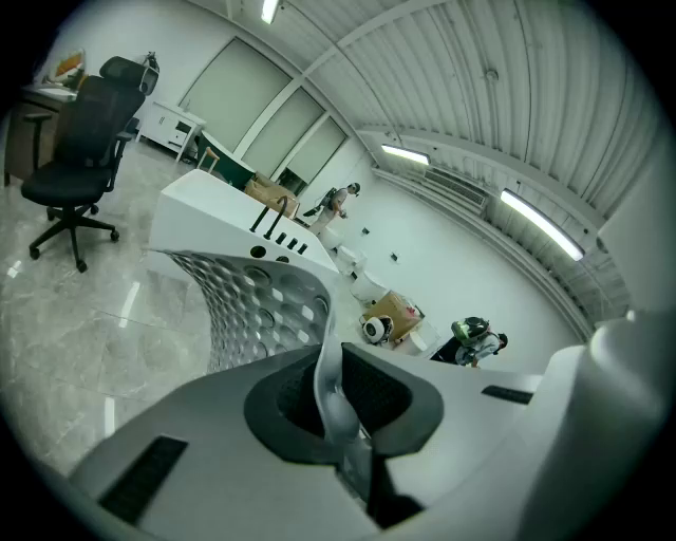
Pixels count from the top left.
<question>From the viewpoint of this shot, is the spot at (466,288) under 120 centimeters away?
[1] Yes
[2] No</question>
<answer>[2]</answer>
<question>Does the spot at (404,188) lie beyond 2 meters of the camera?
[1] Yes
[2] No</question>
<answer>[1]</answer>
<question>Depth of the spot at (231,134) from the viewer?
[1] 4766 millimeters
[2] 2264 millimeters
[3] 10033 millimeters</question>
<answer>[2]</answer>
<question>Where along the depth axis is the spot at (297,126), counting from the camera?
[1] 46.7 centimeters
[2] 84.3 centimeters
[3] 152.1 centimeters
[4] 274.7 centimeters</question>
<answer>[4]</answer>
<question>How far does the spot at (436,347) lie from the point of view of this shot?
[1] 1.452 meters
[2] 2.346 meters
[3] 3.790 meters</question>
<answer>[2]</answer>
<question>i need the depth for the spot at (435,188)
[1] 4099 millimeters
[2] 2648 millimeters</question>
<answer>[2]</answer>
